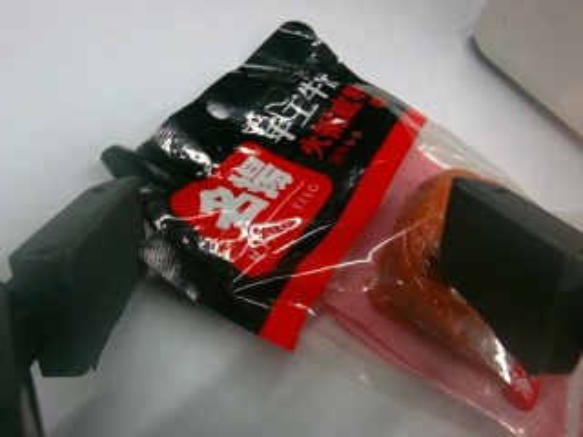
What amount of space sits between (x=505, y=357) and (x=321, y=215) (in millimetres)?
57

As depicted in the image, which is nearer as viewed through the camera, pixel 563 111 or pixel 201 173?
pixel 201 173

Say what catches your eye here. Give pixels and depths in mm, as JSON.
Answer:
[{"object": "packet", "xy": [266, 199], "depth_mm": 111}]

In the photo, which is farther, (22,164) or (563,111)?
(563,111)

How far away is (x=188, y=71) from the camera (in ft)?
0.46

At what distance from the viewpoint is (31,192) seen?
0.333 ft

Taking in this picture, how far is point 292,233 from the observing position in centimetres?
10.6

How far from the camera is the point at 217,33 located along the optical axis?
0.506 ft

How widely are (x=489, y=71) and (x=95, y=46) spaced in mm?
176

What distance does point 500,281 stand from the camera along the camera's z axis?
0.250 ft

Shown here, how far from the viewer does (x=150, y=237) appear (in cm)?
9.5

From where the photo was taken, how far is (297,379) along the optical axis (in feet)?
0.33

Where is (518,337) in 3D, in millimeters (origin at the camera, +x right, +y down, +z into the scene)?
(41, 21, 73)

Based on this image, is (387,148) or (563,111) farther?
(563,111)

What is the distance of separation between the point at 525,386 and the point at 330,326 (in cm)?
4.8

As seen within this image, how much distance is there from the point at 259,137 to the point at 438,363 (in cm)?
8.1

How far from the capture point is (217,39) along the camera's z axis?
0.15 meters

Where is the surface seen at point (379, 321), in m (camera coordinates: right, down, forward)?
(0.022, 0.026, 0.099)
